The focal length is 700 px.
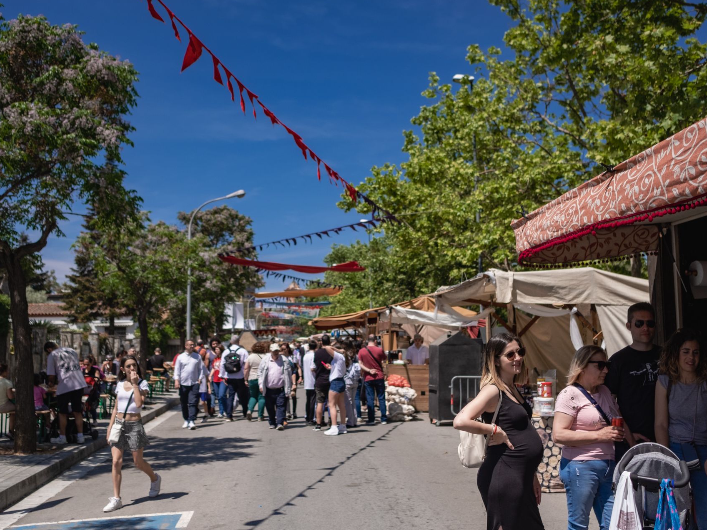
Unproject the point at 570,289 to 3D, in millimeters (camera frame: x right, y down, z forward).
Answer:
(3060, 345, 9843)

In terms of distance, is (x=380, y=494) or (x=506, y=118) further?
(x=506, y=118)

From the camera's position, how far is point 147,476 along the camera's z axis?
9186 millimetres

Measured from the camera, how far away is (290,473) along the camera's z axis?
30.0 feet

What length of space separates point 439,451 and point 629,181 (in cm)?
734

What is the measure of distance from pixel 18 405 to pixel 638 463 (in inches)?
360

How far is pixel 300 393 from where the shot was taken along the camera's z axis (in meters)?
26.2

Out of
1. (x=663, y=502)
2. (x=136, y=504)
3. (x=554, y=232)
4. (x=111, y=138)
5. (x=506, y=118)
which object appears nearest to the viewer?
(x=663, y=502)

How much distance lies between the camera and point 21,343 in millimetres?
10362

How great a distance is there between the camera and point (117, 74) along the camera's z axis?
1085cm

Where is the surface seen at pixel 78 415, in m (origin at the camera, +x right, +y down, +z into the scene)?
(-4.61, 2.53, 11.65)

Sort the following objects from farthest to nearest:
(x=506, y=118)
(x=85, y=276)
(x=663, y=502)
(x=85, y=276) → (x=506, y=118) → (x=663, y=502)

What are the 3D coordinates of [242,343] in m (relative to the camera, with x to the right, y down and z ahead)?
(-7.45, 5.29, 46.85)

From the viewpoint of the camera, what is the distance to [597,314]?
473 inches

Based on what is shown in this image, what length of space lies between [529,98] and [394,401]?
9.51 meters

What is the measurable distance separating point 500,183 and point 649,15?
9125 millimetres

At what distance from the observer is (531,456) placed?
4.05 m

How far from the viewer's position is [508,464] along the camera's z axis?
403 centimetres

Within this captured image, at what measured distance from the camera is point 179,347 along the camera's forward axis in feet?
140

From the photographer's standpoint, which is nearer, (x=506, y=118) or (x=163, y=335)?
(x=506, y=118)

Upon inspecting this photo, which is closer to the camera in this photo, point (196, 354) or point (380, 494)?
point (380, 494)

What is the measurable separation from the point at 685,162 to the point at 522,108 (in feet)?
55.6

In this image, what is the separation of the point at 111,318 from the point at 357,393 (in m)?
38.3
